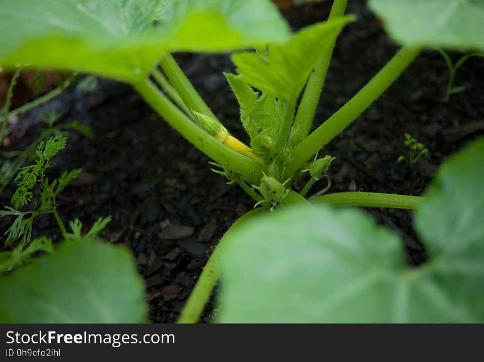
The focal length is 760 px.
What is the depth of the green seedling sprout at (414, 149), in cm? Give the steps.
Edges: (407, 133), (399, 162)
Physical span ≈ 3.0 cm
Span in the image = √((407 − 399)² + (162 − 133)²) = 30 px
Depth = focal length × physical span ÷ span in the image = 760 × 3.0 ÷ 30 = 76.0 cm
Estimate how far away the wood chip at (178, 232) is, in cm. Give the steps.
Edges: (160, 232), (193, 232)
Physical span ≈ 3.2 cm
Span in the image = 193 − 160 = 33 px
Depth = focal length × physical span ÷ span in the image = 760 × 3.2 ÷ 33 = 73.7 cm
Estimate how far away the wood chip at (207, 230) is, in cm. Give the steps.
Edges: (215, 218), (201, 241)
Physical span ≈ 2.6 cm
Span in the image = √((215 − 201)² + (241 − 218)²) = 27 px
Depth = focal length × physical span ÷ span in the image = 760 × 2.6 ÷ 27 = 73.2 cm
